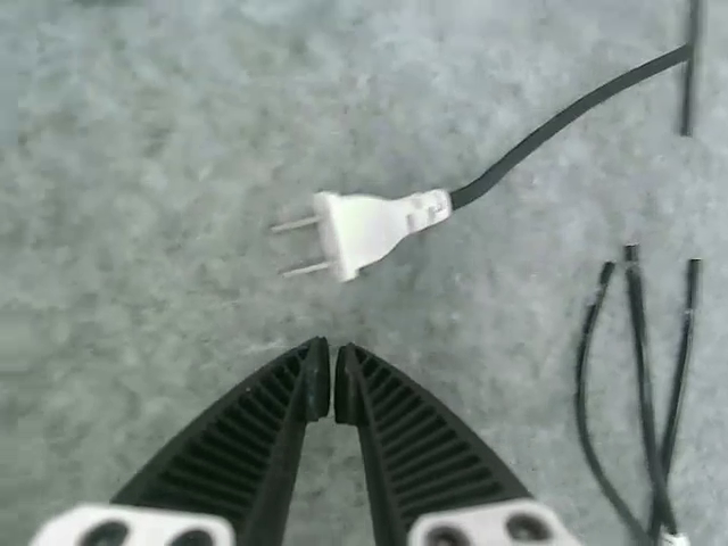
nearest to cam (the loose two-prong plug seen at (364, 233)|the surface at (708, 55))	loose two-prong plug seen at (364, 233)
